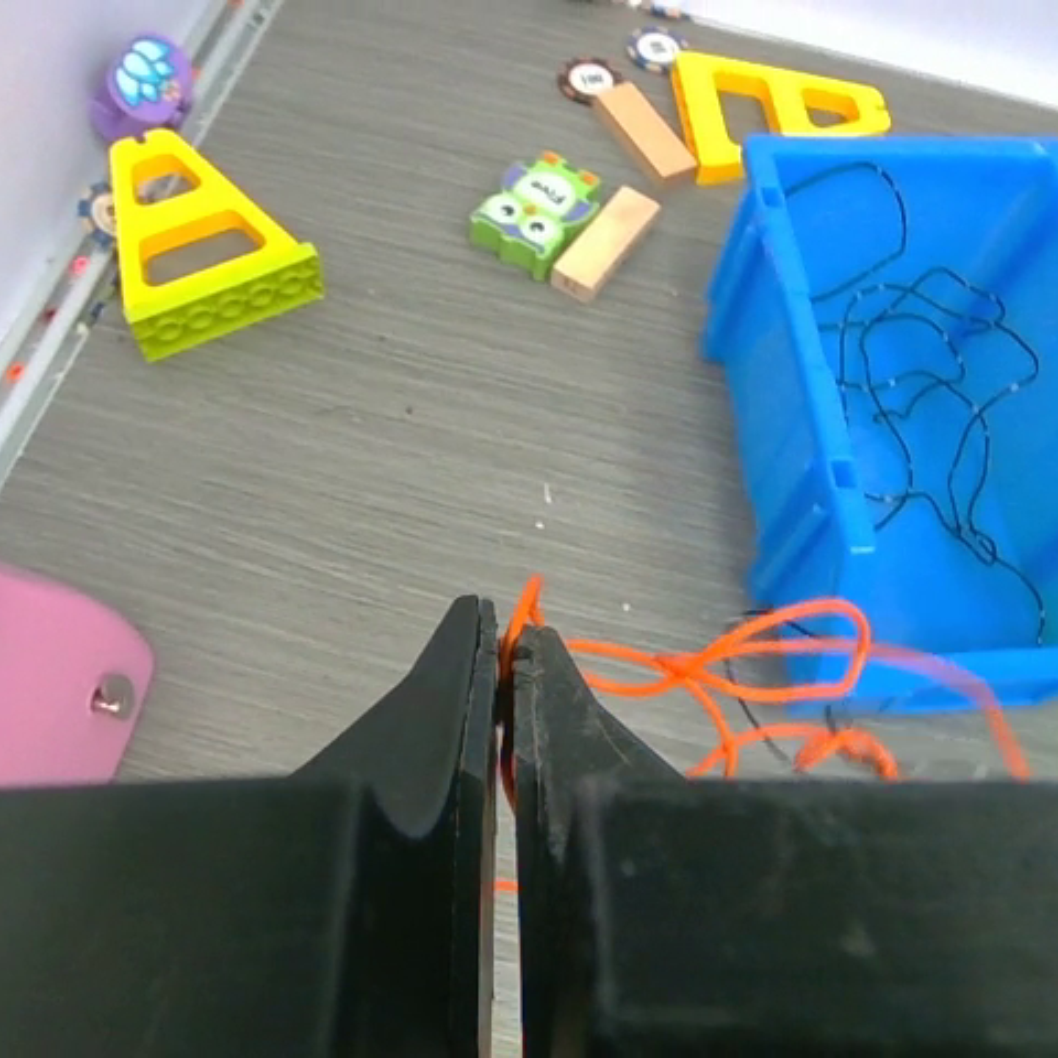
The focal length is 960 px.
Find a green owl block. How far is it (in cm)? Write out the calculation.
Pixel: (530, 219)
Opposite edges: (502, 185), (571, 237)
Span in pixels = √((571 − 502)² + (237 − 185)²) = 86 px
Real span ≈ 4.9 cm
Distance from the camera = focal length × real span ÷ span in pixels = 960 × 4.9 ÷ 86 = 54.7 cm
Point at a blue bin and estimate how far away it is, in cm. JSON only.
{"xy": [984, 486], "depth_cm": 47.0}
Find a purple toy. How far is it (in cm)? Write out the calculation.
Pixel: (139, 100)
Opposite edges: (95, 95), (192, 74)
Span in pixels = √((192 − 95)² + (95 − 74)²) = 99 px
Real span ≈ 5.6 cm
Distance from the camera = focal length × real span ÷ span in pixels = 960 × 5.6 ÷ 99 = 54.3 cm
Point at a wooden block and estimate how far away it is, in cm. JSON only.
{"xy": [594, 254], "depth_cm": 50.3}
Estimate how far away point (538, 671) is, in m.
0.12
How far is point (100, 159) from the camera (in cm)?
55.9
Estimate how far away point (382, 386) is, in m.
0.47
